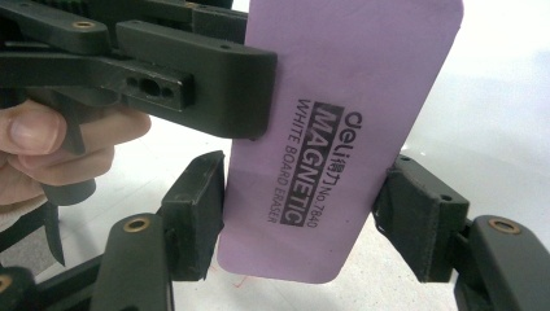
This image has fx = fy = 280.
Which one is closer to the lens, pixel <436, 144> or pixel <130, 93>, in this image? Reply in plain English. Of pixel <436, 144> and pixel <130, 93>, nearest the camera position is pixel <130, 93>.
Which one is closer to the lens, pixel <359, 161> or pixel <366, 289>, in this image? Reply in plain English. Of pixel <359, 161> and pixel <366, 289>, nearest the camera position is pixel <359, 161>.
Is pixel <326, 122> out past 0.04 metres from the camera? Yes.
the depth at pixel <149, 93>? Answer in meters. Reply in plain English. The range from the camera to pixel <149, 93> is 0.073 metres.
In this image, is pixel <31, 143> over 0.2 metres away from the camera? No.
